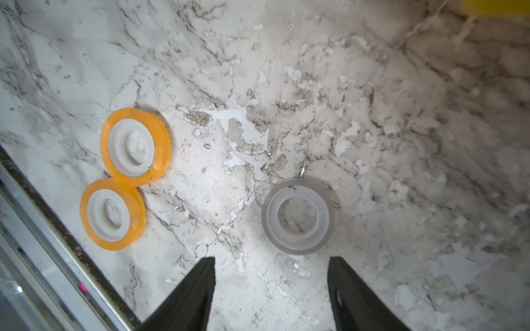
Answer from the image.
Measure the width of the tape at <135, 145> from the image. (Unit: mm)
Maybe 55 mm.
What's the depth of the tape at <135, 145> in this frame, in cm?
It's 14.3 cm away.
